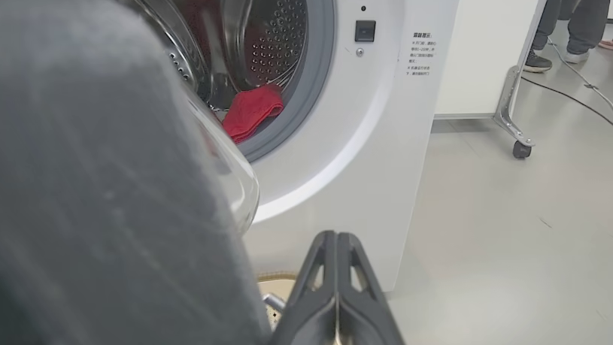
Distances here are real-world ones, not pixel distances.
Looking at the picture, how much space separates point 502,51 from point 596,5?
44.92 inches

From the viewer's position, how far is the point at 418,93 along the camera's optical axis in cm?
40.9

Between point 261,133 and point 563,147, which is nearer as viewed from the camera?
point 261,133

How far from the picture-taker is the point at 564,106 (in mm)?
1370

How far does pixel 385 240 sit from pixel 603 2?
1.953 metres

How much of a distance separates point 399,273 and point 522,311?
0.232 metres

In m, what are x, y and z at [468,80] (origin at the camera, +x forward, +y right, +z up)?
(1.068, 0.481, 0.275)

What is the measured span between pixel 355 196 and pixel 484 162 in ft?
2.327

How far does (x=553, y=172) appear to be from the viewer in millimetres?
981

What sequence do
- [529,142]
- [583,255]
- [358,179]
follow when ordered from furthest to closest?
[529,142] → [583,255] → [358,179]

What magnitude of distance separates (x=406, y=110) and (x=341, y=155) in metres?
0.095

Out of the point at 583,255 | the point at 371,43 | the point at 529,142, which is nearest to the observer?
the point at 371,43

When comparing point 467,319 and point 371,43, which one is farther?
point 467,319

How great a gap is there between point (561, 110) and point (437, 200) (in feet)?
2.811

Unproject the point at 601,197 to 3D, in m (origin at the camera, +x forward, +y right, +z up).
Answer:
(0.884, 0.783, -0.062)

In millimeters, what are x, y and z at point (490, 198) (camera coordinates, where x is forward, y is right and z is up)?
(891, 473, -65)

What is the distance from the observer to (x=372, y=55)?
0.395 meters

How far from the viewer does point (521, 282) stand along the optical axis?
664 millimetres

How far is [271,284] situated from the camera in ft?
1.670

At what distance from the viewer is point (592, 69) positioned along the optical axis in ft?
5.724

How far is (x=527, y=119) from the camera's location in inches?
49.84

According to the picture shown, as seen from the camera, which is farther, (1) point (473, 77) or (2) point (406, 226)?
(1) point (473, 77)

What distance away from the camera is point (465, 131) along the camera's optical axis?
3.858ft
